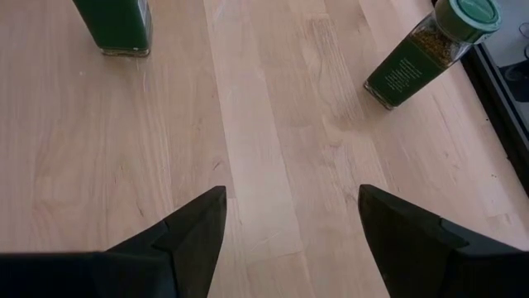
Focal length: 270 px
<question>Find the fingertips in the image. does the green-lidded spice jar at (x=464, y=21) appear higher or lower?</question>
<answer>Higher.</answer>
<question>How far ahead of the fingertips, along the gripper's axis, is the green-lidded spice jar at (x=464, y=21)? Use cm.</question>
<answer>~10 cm.</answer>
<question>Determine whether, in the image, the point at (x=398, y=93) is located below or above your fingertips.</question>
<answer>Above.</answer>
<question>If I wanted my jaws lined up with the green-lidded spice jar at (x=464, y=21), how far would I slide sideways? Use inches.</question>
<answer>Right 5 in.</answer>
